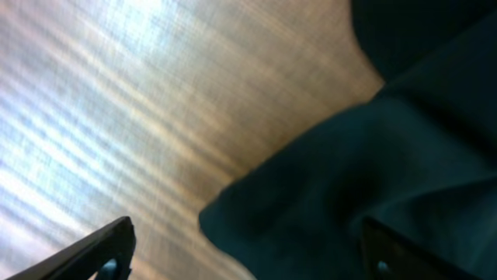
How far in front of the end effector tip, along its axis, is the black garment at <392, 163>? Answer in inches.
1.2
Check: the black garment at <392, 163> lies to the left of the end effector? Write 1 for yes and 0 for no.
0
